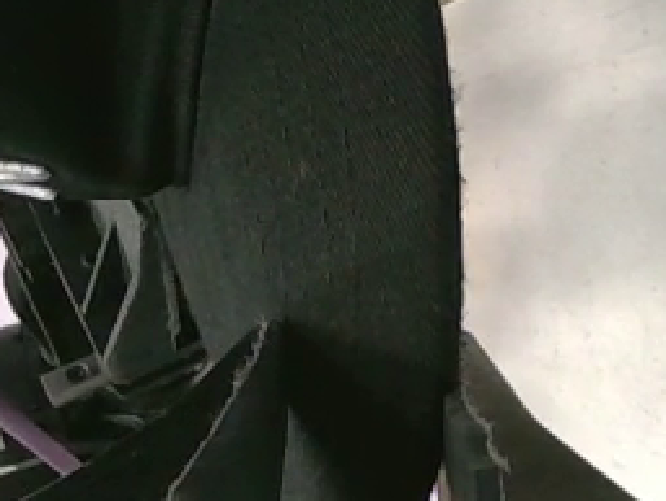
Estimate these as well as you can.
Query: Pixel column 296, row 364 and pixel column 84, row 299: which of them is farther from the lens?
Result: Pixel column 84, row 299.
Query: the depth at pixel column 237, row 452?
Result: 0.105 m.
Query: How far is pixel column 418, row 315 from me, looking through this camera?
Result: 0.126 m.
Query: Distance of pixel column 540, row 170 from the lens?
Result: 0.455 m.
Query: What's the distance to pixel column 296, row 330 from the camera position?
Result: 0.147 m.
Query: How far away from the viewer does pixel column 11, row 73 sit?
Result: 0.148 m.
Query: Distance from pixel column 11, row 73 to pixel column 296, row 364?
Result: 0.058 m.
Query: Judging from the image, how far is pixel column 296, row 330 from pixel column 84, row 299?
Result: 0.197 m.
